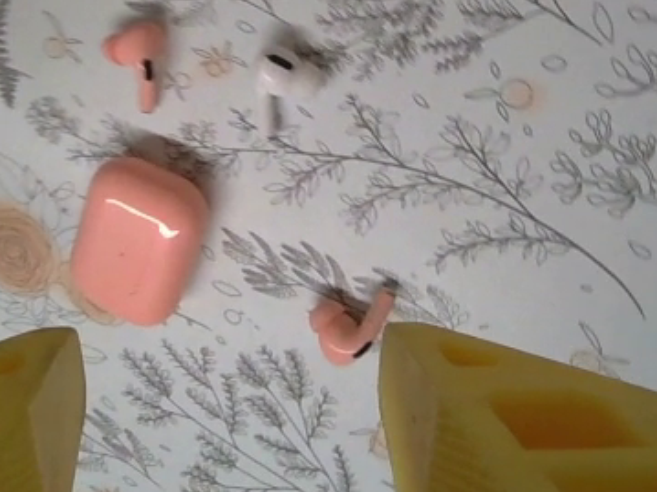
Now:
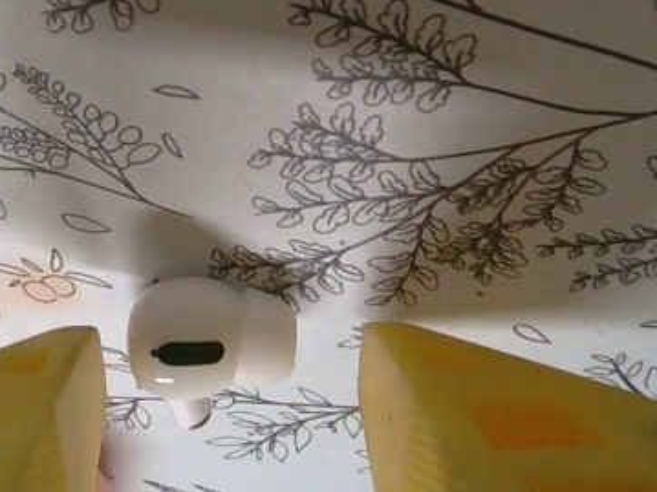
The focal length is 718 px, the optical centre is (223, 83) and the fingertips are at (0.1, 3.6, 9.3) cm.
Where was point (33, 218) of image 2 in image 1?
[225, 23]
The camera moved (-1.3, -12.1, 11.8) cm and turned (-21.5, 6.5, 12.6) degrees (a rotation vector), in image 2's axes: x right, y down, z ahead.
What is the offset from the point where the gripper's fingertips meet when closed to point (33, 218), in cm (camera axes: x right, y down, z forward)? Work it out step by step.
Same point in image 1: (225, 23)
Lens distortion: small
Corrected for the turn = (225, 23) rotated by (21.5, -6.5, -12.6) degrees = (92, -260)
Parallax in y = -260 - 218 = -478 px
Pixels from centre = -260 - 83 = -343 px
Depth = (focal length * move down - pixels from centre * move ahead) / parallax = (718 * (-12.1) - (-343) * 11.8) / (-478) = (-8687.8 - (-4047.4)) / (-478) = -4640.4 / (-478) = 9.7 cm
Right of the camera = (x - centre x) * depth / focal length = (33 - 223) * 9.7 / 718 = -2.6 cm
Down from the camera = (y - centre y) * depth / focal length = (218 - 83) * 9.7 / 718 = 1.8 cm
From the fingertips = (right, down, depth) - fingertips = (-2.6, 1.8, 9.7) - (0.1, 3.6, 9.3) = (-2.7, -1.8, 0.4) cm
Is that point where the fingertips would close? maybe
